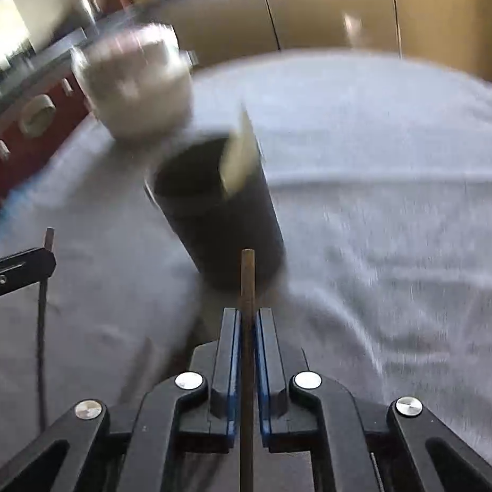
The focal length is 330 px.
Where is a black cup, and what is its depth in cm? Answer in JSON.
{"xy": [212, 224], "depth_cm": 20.0}
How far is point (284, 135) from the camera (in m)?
0.391
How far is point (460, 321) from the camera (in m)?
0.189
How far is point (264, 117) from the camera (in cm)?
43.7
